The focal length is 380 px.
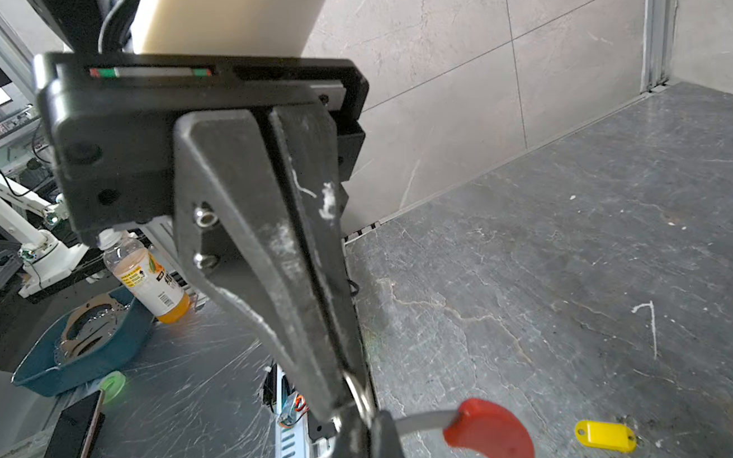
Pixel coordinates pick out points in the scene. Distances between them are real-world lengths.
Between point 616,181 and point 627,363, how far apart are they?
297mm

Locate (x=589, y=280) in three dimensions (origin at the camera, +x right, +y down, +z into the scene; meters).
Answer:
(0.282, 0.060, 0.476)

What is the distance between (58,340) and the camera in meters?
0.785

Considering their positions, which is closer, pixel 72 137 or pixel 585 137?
pixel 72 137

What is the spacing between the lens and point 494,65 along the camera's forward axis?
701 millimetres

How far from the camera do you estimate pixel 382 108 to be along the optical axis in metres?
0.702

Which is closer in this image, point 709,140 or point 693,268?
point 693,268

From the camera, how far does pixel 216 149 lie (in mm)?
96

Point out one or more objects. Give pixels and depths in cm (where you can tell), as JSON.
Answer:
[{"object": "floor", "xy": [605, 436], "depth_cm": 35.2}, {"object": "thin silver ring", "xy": [359, 394]}, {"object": "red sleeve", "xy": [493, 442], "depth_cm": 11.4}]

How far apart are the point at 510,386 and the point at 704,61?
2.242ft

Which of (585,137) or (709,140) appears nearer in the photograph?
(709,140)

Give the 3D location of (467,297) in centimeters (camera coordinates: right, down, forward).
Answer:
(14.0, 8.9, 52.9)

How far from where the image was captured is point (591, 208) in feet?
1.828

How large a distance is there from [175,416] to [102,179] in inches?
22.77

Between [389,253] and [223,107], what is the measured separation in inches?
22.30

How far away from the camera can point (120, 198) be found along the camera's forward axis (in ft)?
0.378

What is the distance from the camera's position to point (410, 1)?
2.041ft

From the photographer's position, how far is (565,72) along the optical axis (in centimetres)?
73.5
